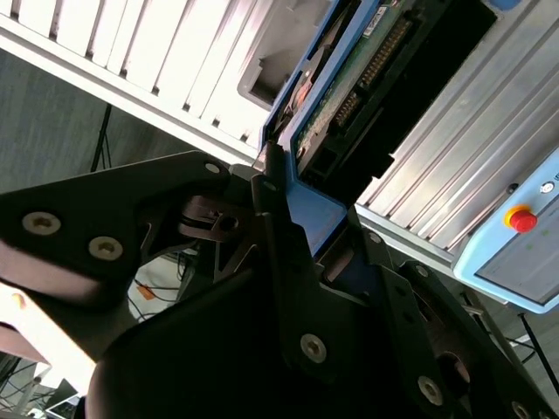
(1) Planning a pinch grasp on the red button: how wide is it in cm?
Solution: 3.1 centimetres
